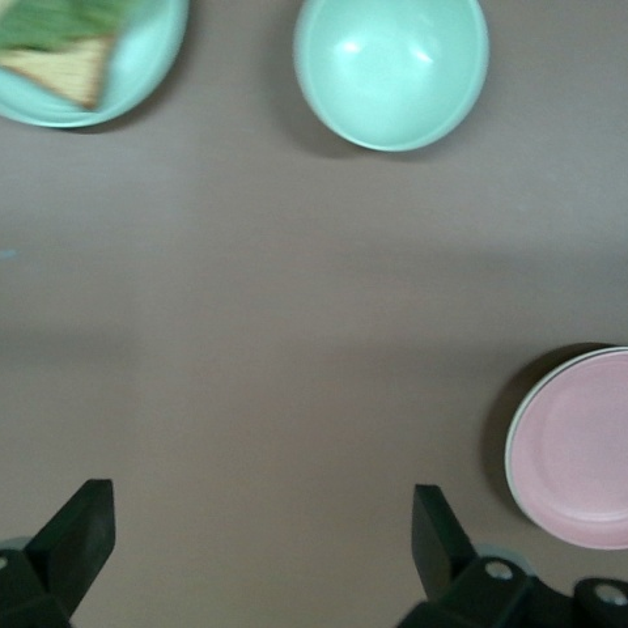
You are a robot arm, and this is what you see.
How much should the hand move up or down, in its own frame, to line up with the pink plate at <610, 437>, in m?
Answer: down: 0.078
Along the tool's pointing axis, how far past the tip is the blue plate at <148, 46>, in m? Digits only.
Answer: 0.257
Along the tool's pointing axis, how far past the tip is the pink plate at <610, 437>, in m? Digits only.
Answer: 0.310
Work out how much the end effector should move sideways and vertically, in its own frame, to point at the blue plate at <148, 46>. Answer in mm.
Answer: left: 107, up: 257
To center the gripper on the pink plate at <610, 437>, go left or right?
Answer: right
